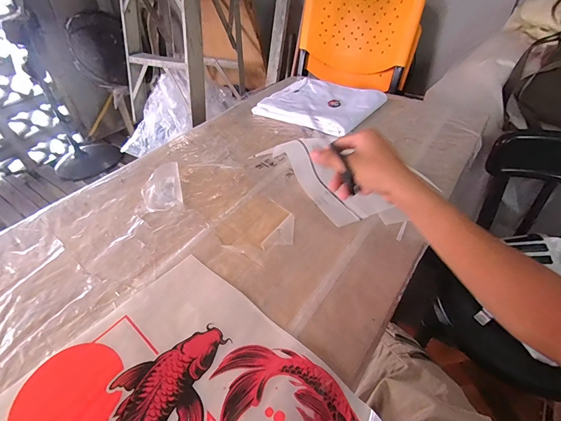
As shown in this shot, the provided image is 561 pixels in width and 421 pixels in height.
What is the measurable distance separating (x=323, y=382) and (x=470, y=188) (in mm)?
770

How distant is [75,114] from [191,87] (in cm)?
133.1

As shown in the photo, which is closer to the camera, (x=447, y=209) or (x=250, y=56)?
(x=447, y=209)

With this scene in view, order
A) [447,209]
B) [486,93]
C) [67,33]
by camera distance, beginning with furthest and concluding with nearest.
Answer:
[67,33] → [486,93] → [447,209]

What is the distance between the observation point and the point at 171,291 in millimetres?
406

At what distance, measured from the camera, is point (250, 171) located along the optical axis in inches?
23.40

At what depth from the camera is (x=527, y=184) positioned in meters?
0.78

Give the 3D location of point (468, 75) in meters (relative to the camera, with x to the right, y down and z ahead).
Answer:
(0.518, -0.371, 0.858)

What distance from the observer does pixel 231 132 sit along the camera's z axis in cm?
71.7

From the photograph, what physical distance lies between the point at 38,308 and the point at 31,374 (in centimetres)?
8.6

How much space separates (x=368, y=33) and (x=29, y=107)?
6.919 ft

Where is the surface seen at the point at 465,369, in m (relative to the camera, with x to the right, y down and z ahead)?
(0.632, 0.544, 1.065)

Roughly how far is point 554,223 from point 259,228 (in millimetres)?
812

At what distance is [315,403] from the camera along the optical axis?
0.30 meters

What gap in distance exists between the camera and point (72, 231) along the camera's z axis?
495mm

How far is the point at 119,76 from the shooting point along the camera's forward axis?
221.9cm

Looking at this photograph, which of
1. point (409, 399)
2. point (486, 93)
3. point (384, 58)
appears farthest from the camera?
point (384, 58)

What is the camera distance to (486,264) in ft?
1.10

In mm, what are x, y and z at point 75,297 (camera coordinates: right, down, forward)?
(-266, 113, 404)

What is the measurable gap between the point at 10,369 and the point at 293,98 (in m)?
0.73

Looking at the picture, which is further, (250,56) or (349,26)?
(250,56)

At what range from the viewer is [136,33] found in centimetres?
146.7
